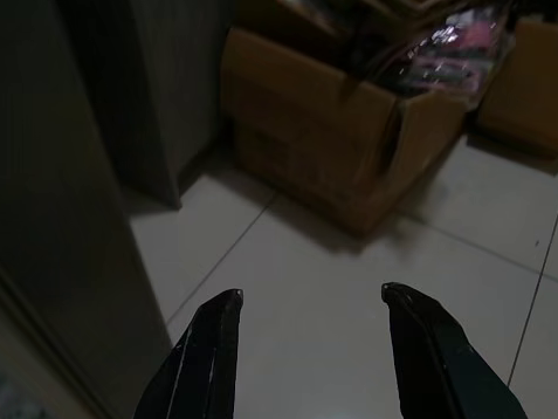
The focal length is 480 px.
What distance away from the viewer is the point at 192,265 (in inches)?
36.79

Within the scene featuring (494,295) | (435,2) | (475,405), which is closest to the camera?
(475,405)

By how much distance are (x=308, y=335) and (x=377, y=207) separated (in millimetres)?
280

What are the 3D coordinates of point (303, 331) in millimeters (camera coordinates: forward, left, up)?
(850, -43, -220)

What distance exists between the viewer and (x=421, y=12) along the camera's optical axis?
0.73 meters

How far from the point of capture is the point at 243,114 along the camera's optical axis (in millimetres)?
956

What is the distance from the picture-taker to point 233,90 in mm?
930

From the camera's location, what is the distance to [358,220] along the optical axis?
0.95 meters

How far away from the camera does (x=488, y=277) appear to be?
93.1 centimetres

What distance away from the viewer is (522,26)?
978mm

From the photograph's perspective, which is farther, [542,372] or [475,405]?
[542,372]

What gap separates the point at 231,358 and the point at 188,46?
83.1 cm

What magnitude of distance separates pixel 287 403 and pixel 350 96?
20.30 inches

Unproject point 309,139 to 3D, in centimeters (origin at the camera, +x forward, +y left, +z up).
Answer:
(88.4, -5.6, 12.9)

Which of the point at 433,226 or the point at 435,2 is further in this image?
the point at 433,226

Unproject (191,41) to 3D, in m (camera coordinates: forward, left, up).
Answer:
(0.845, 0.157, 0.299)

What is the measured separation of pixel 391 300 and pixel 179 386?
5.1 cm

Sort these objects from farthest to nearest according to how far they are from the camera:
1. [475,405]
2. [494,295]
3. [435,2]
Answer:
1. [494,295]
2. [435,2]
3. [475,405]

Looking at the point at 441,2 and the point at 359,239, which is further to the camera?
the point at 359,239

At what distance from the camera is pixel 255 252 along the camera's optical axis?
955 millimetres

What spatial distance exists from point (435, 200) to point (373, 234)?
0.18m

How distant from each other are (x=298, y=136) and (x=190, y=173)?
0.30 meters

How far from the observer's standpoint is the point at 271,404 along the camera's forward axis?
772mm
